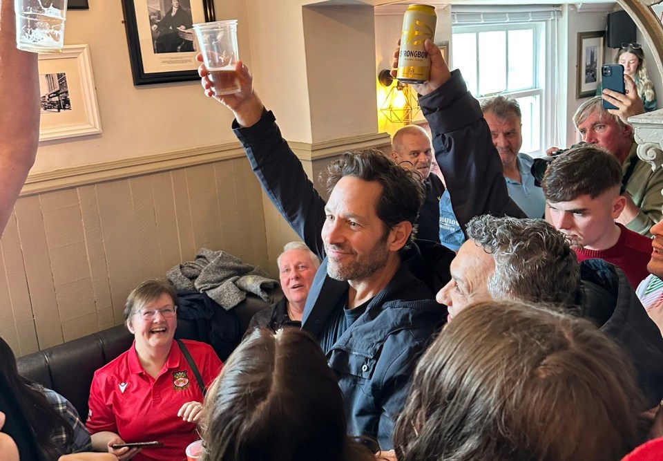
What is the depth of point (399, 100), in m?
3.562
